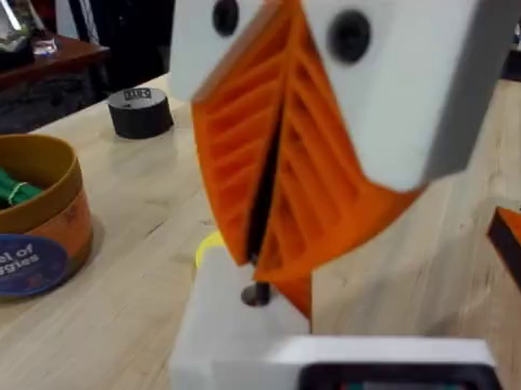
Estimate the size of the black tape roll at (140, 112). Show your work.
True size ≈ 8.3 cm
Opposite edges: (112, 120), (169, 105)
Size in the image = √((169 − 112)² + (120 − 105)²) = 59 px
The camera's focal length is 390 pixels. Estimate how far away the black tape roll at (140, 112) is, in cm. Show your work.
Distance from the camera = focal length × true size ÷ size in the image = 390 × 8.3 ÷ 59 = 54.9 cm
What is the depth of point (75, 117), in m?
0.642
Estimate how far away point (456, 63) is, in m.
0.079
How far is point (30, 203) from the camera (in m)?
0.300
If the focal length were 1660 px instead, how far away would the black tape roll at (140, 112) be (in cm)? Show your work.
Distance from the camera = focal length × true size ÷ size in the image = 1660 × 8.3 ÷ 59 = 233.5 cm
